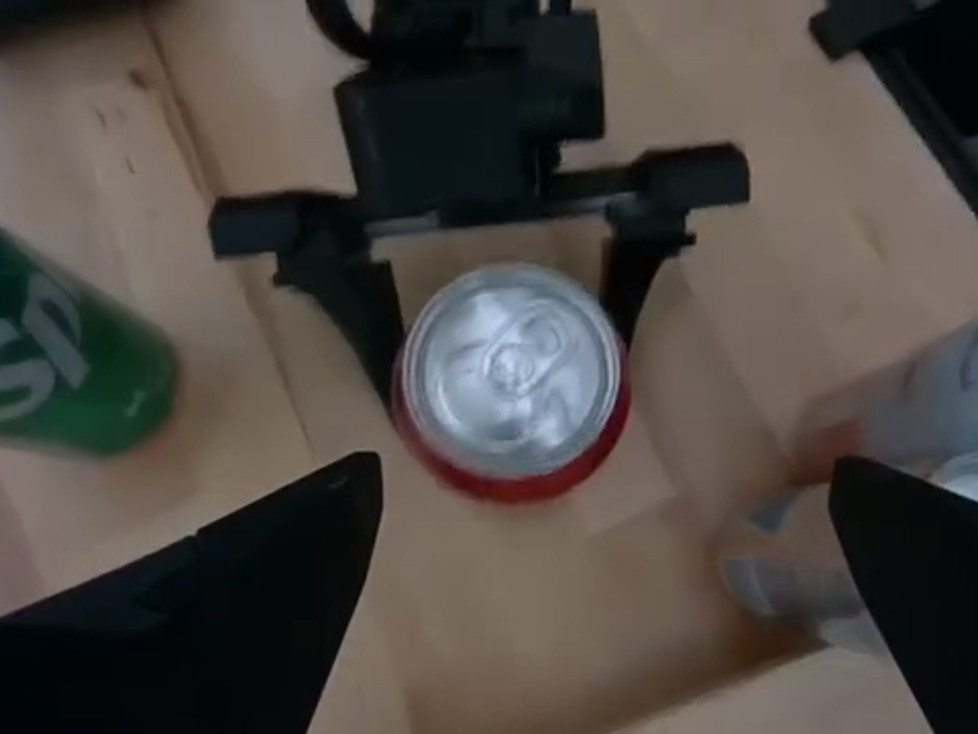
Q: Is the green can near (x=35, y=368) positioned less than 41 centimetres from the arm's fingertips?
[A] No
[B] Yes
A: B
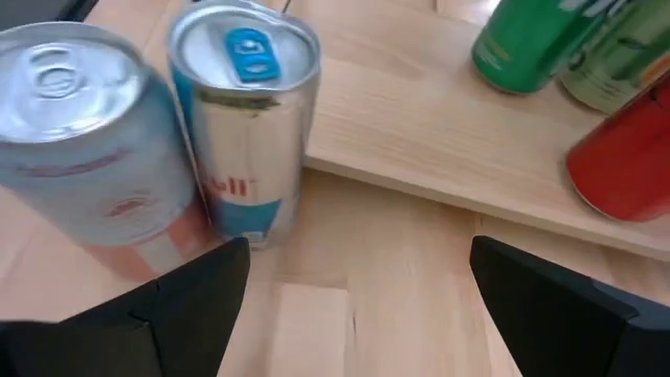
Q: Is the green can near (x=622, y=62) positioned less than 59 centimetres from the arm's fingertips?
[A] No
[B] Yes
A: B
